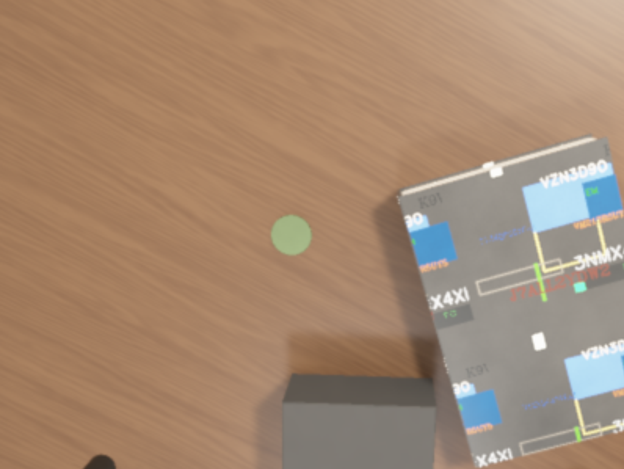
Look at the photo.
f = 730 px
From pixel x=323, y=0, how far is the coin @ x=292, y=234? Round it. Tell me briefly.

Roughly 5 inches in a straight line.

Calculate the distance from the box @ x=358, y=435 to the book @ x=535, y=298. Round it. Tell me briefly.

~5 inches

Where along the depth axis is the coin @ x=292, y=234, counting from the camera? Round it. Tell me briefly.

Close to 17 inches.

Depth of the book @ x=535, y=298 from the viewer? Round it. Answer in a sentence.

It's roughly 16 inches from the lens.

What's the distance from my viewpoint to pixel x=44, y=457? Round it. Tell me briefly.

Depth: 19 inches.

